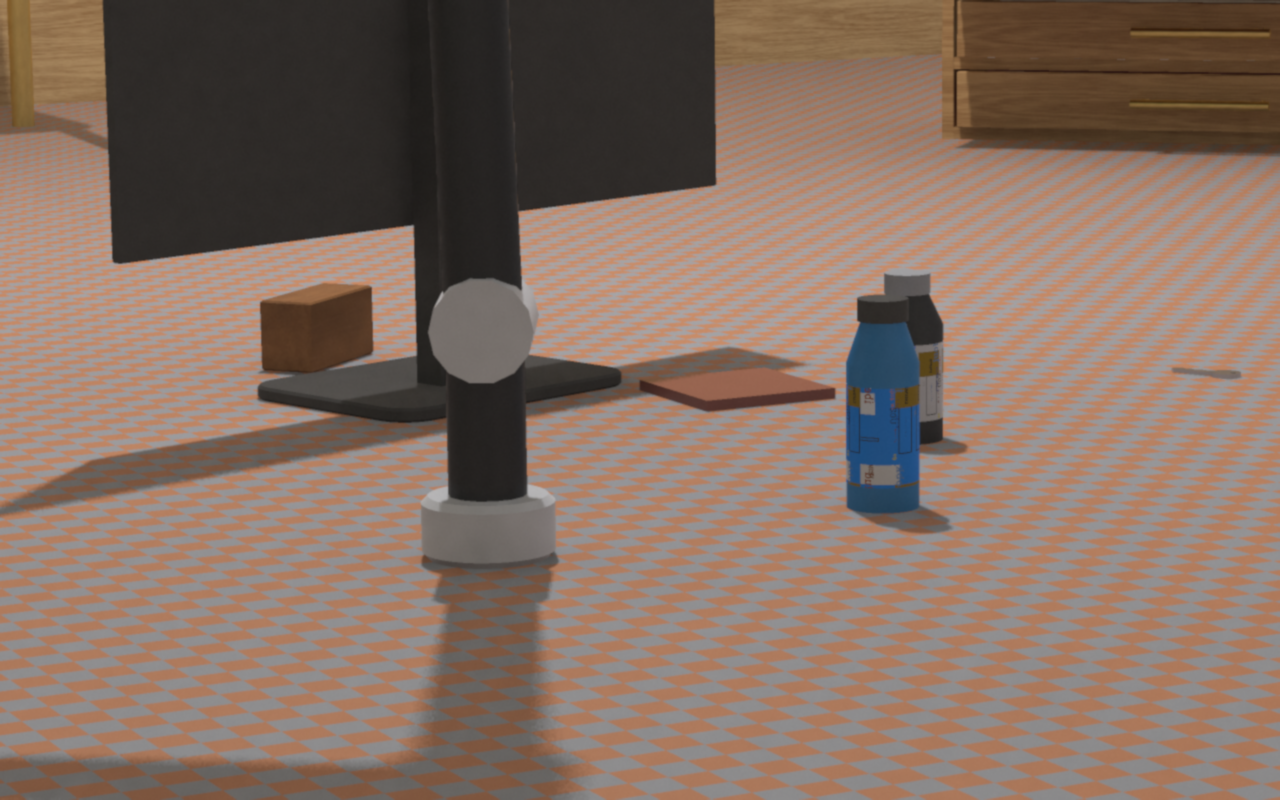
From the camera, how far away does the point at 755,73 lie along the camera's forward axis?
5157mm

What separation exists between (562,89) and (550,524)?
26.32 inches

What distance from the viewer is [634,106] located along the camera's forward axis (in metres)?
2.659

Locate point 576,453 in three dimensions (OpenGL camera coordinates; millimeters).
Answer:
(-40, -34, -2318)

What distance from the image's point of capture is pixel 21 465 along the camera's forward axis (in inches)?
90.62

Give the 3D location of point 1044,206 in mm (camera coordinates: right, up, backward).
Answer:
(397, 190, -3572)

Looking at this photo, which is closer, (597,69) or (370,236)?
(597,69)

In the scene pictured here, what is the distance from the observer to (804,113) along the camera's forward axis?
14.949 feet

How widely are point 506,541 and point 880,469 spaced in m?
0.253

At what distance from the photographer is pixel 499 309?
1965 mm

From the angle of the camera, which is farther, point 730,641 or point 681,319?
point 681,319

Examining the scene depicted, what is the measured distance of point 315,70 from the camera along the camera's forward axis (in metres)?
2.437

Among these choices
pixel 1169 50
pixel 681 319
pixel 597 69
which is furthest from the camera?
pixel 1169 50

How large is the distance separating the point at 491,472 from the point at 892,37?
3.504 metres

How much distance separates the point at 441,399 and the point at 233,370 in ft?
0.829

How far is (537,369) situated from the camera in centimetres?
258.2

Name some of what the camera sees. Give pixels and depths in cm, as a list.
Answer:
- block (316, 327): 264.0 cm
- bottle (882, 410): 210.9 cm

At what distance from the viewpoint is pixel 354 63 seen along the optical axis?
2.461 meters
